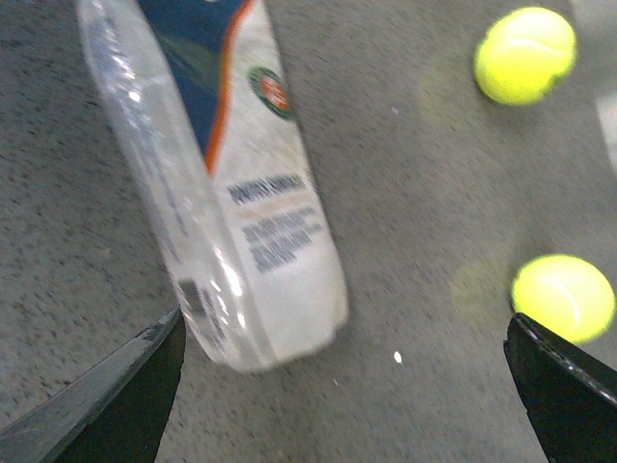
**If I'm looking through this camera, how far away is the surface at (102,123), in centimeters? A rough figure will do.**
20

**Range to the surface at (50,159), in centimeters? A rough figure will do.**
19

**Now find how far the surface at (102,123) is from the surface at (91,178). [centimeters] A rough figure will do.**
3

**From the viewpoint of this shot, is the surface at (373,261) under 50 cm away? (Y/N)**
Y

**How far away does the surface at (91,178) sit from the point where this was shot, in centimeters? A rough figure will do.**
19

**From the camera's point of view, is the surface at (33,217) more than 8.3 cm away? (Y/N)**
Y

